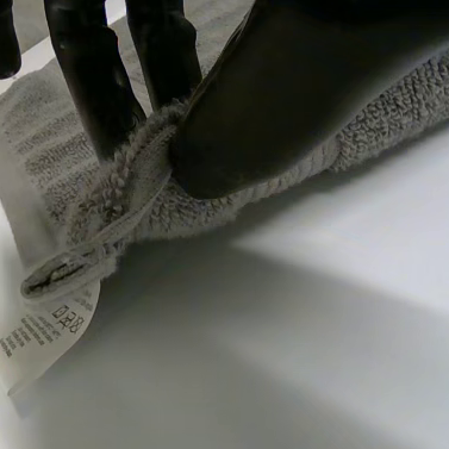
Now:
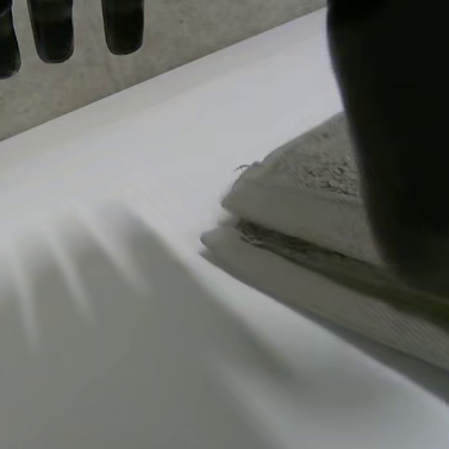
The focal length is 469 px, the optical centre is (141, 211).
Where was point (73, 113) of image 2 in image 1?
out of view
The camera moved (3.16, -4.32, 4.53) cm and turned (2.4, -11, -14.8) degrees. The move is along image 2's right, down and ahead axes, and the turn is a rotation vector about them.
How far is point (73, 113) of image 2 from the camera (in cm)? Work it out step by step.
In image 1: out of view, so can't triangulate
Depth by eye ≈ 59.1 cm
